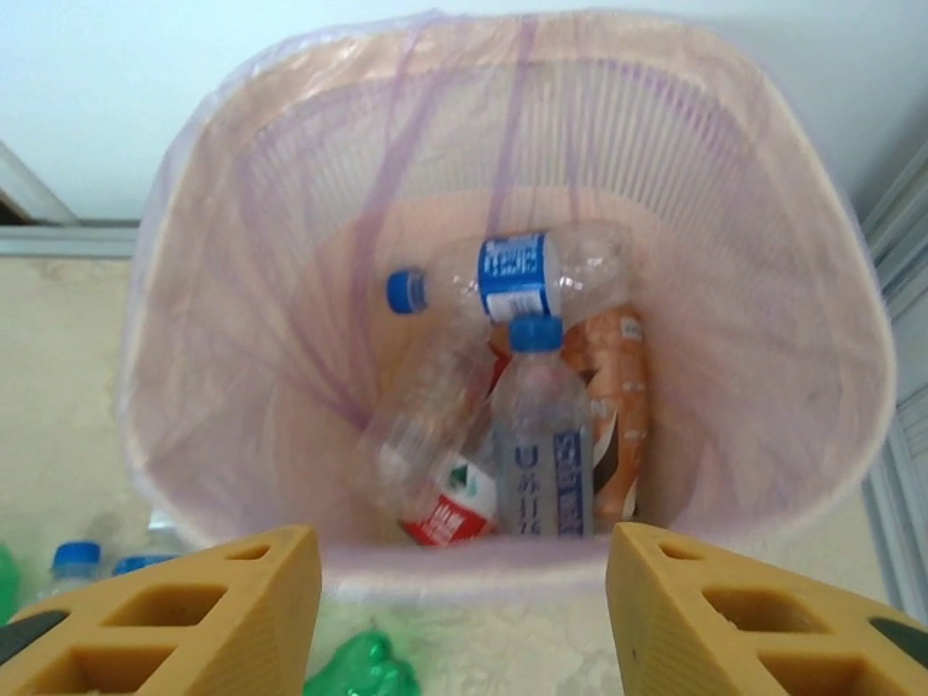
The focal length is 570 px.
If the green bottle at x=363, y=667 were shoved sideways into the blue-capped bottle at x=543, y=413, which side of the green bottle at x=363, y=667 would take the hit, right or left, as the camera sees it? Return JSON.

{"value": "right"}

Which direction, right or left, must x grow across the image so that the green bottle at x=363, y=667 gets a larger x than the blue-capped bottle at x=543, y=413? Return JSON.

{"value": "left"}

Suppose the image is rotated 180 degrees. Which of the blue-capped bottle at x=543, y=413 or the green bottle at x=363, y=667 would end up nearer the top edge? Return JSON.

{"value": "the green bottle"}

